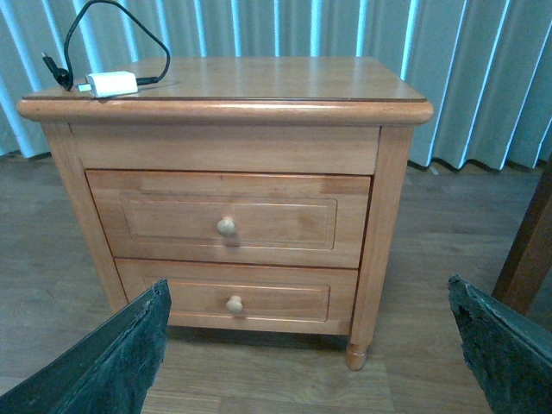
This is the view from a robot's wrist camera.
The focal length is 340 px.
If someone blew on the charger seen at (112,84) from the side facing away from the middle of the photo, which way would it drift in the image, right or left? right
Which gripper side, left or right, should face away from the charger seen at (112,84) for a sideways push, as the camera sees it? right
